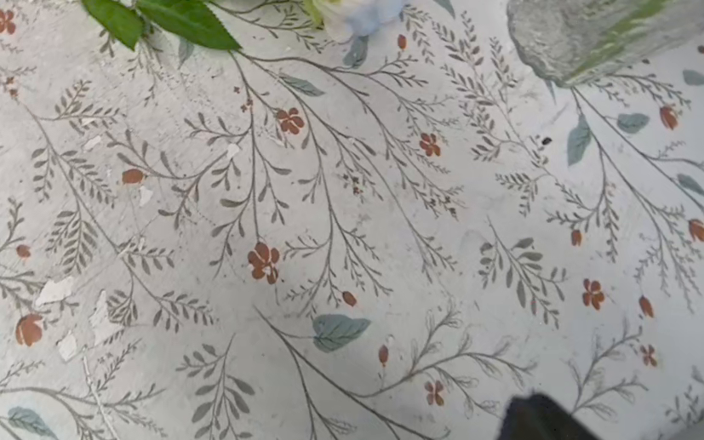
* **depth reading for point (442,100):** 37.1 cm
* **point (85,192) vs point (586,111) nearer:** point (85,192)
* **point (268,264)–point (442,100) distance:** 15.1 cm
* **spatial distance point (510,382) to point (586,111):** 18.0 cm
* **farther from viewpoint point (49,245) vs point (510,382):** point (510,382)
* **real distance point (49,245) to point (85,192):** 2.8 cm
